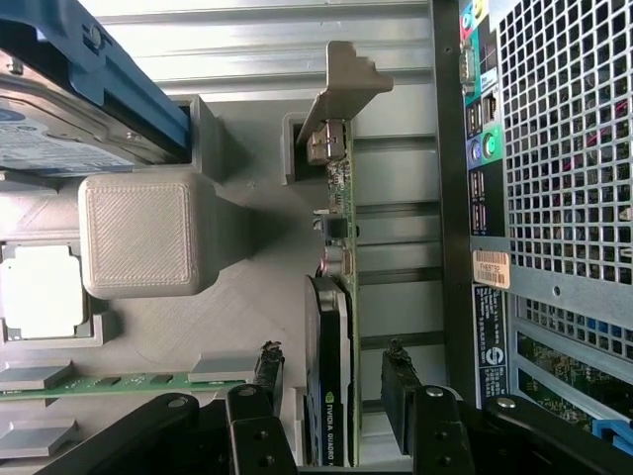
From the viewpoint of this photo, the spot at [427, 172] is 0.234 meters away.
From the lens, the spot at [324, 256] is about 0.165 meters away.
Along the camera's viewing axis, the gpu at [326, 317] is 0.153 meters out.
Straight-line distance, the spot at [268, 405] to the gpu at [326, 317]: 0.059 meters.
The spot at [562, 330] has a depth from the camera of 0.171 meters.
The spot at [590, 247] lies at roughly 0.129 meters from the camera.
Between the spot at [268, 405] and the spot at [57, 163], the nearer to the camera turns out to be the spot at [268, 405].
